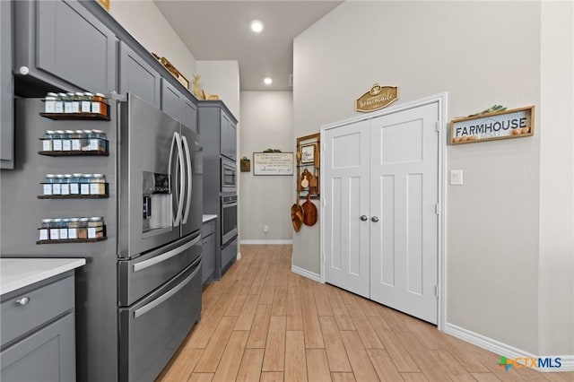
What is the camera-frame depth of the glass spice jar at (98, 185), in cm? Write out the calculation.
Edges: (98, 173), (98, 195)
True size across the line of sight ≈ 10.8 cm
Size in the image = 195 − 173 = 22 px
Focal length ≈ 270 px
Distance from the camera = focal length × true size / size in the image = 270 × 10.8 / 22 = 132.5 cm
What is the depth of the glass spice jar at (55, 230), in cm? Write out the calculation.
Edges: (55, 218), (54, 240)
True size across the line of sight ≈ 10.8 cm
Size in the image = √((55 − 54)² + (240 − 218)²) = 22 px
Distance from the camera = focal length × true size / size in the image = 270 × 10.8 / 22 = 132.5 cm
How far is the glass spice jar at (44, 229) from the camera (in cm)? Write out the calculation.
Edges: (46, 218), (43, 240)
True size across the line of sight ≈ 11.2 cm
Size in the image = √((46 − 43)² + (240 − 218)²) = 22 px
Distance from the camera = focal length × true size / size in the image = 270 × 11.2 / 22 = 137.5 cm
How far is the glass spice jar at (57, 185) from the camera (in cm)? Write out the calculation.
Edges: (58, 174), (56, 195)
True size across the line of sight ≈ 10.2 cm
Size in the image = √((58 − 56)² + (195 − 174)²) = 21 px
Distance from the camera = focal length × true size / size in the image = 270 × 10.2 / 21 = 131.1 cm
